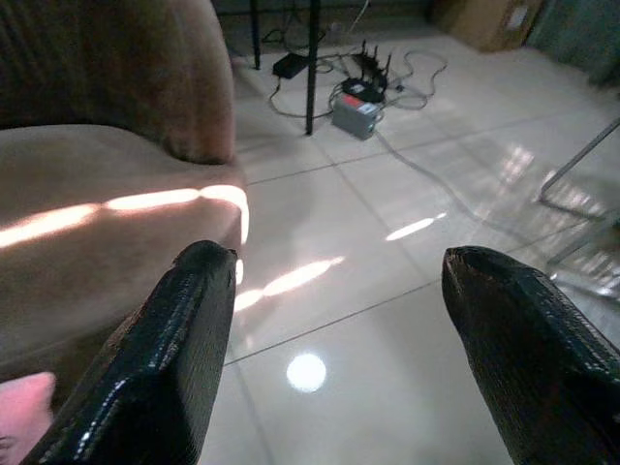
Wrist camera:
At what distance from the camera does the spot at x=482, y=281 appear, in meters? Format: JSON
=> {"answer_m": 0.082}
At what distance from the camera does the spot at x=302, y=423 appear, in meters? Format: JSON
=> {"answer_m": 0.767}
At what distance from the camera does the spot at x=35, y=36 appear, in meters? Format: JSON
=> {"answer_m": 0.686}
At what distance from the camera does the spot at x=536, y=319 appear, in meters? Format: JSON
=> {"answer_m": 0.066}
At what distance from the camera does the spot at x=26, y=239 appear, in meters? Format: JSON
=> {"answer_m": 0.537}
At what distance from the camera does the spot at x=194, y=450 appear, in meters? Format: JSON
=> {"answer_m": 0.072}
